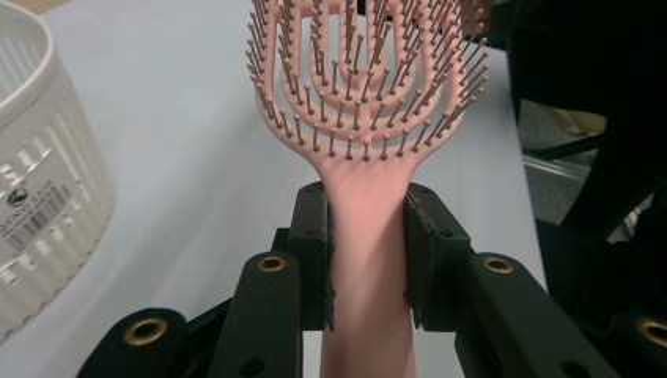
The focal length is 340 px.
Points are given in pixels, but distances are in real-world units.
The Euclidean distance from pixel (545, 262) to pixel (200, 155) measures 32.4 cm.
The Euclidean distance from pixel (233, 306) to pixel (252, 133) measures 24.2 cm.
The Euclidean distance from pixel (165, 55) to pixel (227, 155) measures 15.7 cm.
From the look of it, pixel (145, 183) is 23.5 cm from the camera.
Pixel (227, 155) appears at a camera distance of 26.4 cm.
